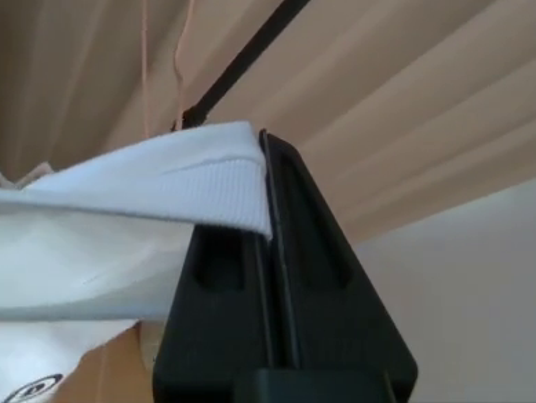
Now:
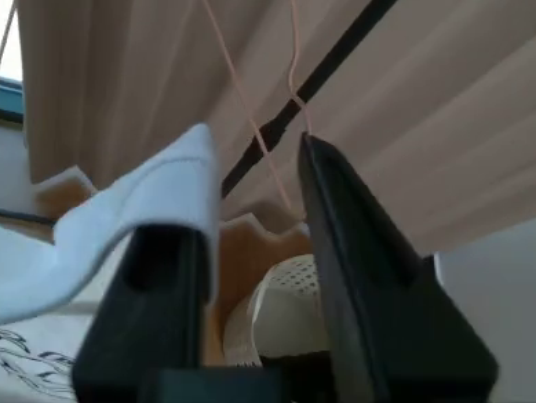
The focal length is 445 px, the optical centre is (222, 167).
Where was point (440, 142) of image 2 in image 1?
[354, 138]
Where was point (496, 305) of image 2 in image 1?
[399, 293]
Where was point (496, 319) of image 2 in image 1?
[399, 306]
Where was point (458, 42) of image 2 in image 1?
[374, 41]
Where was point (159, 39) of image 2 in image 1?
[74, 14]
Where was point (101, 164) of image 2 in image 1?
[9, 151]
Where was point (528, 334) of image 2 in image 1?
[425, 320]
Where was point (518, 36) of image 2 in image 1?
[428, 40]
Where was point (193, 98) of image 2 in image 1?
[111, 82]
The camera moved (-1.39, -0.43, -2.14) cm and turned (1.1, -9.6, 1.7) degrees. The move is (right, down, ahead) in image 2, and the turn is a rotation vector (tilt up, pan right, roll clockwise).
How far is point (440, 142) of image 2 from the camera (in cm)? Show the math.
In image 1: (354, 138)
Lens distortion: small
Corrected for the turn = (354, 138) rotated by (-1.1, 9.6, -1.7) degrees = (439, 140)
Disparity in y = 140 - 142 = -2 px, too small to triangulate
Depth ≈ 97.3 cm
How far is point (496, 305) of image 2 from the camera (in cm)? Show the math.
In image 1: (399, 293)
Lens distortion: small
Corrected for the turn = (399, 293) rotated by (-1.1, 9.6, -1.7) degrees = (498, 307)
Disparity in x = 498 - 496 = 2 px, too small to triangulate
Depth ≈ 133.0 cm
